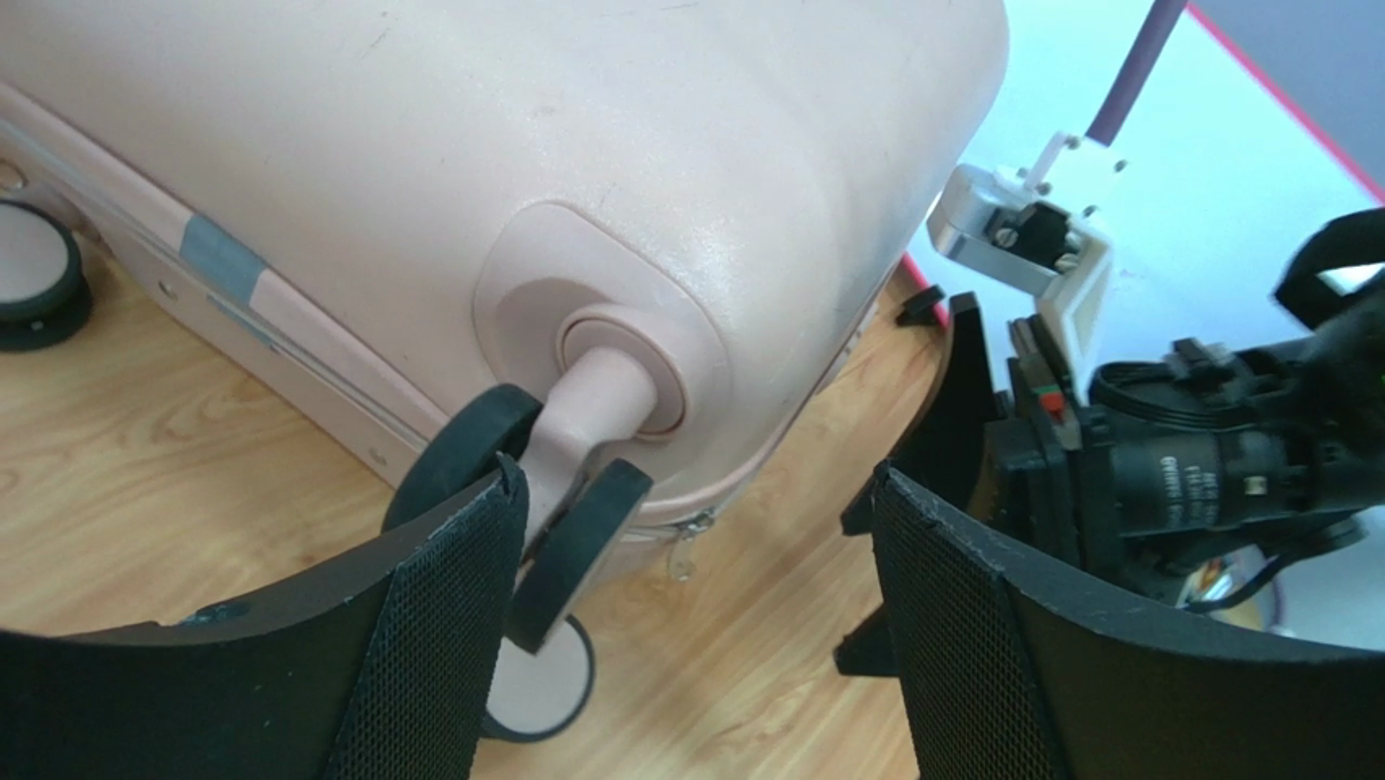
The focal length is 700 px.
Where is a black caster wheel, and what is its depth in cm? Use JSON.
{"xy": [488, 429], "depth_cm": 16.7}
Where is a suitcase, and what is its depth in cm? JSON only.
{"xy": [560, 207], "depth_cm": 19.3}
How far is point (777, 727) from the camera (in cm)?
35.5
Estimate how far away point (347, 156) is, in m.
0.205
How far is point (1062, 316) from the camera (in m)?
0.212
